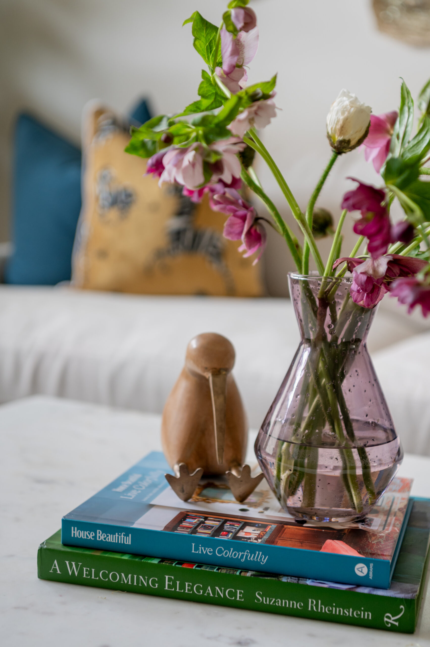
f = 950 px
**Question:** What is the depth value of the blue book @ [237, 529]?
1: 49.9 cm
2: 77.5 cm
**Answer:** 2

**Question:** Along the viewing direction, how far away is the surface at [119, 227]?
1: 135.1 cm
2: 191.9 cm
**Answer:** 2

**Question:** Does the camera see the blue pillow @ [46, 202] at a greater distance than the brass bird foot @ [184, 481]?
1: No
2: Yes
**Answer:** 2

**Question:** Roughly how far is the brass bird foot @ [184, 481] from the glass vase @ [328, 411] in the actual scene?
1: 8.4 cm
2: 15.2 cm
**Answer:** 2

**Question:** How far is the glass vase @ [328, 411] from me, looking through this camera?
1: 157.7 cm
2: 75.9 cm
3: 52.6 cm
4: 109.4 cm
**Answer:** 2

